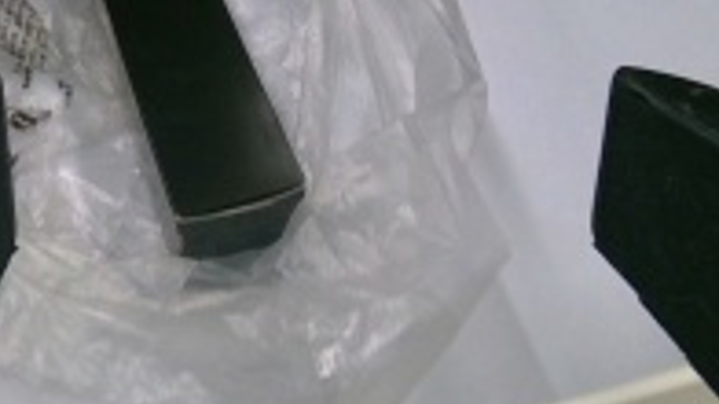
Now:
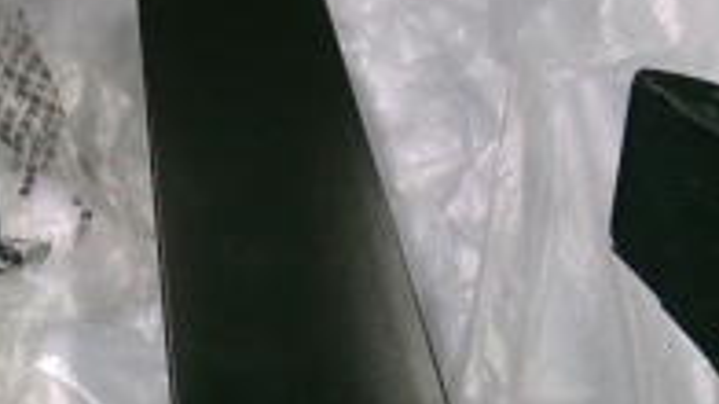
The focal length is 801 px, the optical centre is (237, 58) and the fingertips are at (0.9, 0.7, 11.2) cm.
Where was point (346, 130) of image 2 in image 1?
[227, 31]
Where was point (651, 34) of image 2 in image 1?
out of view
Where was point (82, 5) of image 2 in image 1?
out of view
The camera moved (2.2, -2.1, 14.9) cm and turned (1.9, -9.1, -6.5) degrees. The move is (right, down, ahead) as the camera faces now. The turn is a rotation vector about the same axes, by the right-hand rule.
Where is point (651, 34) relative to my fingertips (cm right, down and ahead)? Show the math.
Match in image 1: out of view, so can't triangulate
Depth by eye ≈ 16.2 cm
Right of the camera = (x - centre x) · depth / focal length = (651 - 237) · 16.2 / 801 = 8.4 cm
Down from the camera = (y - centre y) · depth / focal length = (34 - 58) · 16.2 / 801 = -0.5 cm
From the fingertips = (right, down, depth) - fingertips = (8.4, -0.5, 16.2) - (0.9, 0.7, 11.2) = (7.5, -1.2, 5.0) cm
Is that point where the fingertips would close? no
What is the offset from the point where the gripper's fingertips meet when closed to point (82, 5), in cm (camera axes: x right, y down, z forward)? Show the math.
Match in image 1: out of view, so can't triangulate
Depth by eye ≈ 25.2 cm
Right of the camera = (x - centre x) · depth / focal length = (82 - 237) · 25.2 / 801 = -4.9 cm
Down from the camera = (y - centre y) · depth / focal length = (5 - 58) · 25.2 / 801 = -1.7 cm
From the fingertips = (right, down, depth) - fingertips = (-4.9, -1.7, 25.2) - (0.9, 0.7, 11.2) = (-5.8, -2.4, 14.0) cm
Is that point where the fingertips would close? no
